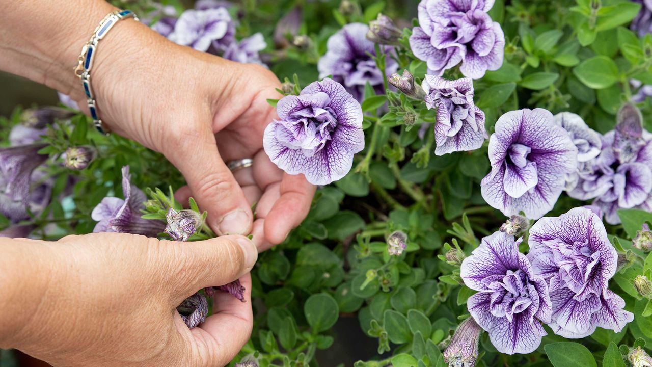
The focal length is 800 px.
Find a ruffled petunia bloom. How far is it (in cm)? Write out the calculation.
Pixel: (577, 273)
Endpoints: (560, 216), (594, 330)
Size in the image = sqrt((594 - 560)**2 + (330 - 216)**2) = 119 px
True size ~ 6.2 cm
Depth = focal length * true size / size in the image = 800 * 6.2 / 119 = 41.7 cm
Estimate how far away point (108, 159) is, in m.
0.591
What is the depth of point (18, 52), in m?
0.540
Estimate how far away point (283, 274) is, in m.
0.542
